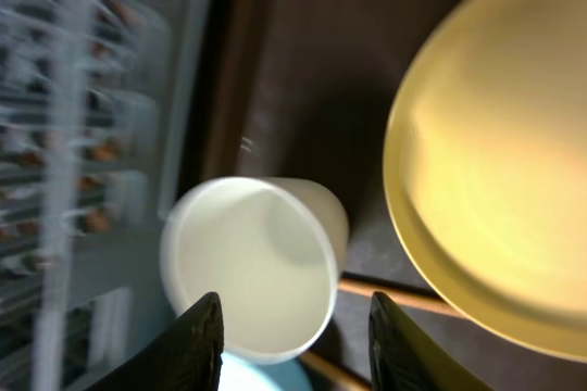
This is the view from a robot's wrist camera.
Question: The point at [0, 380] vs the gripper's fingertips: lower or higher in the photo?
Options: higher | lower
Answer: lower

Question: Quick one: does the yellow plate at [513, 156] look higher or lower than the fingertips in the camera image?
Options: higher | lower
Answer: higher

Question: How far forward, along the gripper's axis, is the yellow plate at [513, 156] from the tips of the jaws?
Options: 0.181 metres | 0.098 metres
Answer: 0.098 metres

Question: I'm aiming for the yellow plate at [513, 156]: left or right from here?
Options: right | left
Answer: right

